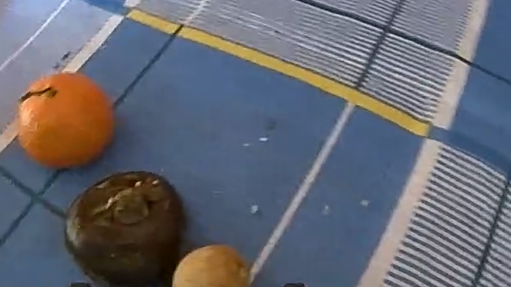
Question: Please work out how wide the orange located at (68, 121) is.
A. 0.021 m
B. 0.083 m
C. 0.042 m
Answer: C. 0.042 m

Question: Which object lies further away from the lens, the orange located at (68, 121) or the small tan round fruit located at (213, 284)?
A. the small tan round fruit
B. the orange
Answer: B. the orange

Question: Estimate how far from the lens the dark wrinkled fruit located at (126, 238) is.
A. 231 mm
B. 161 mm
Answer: B. 161 mm

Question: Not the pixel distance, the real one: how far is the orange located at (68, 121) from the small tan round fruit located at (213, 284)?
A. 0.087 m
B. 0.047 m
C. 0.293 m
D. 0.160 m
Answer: A. 0.087 m

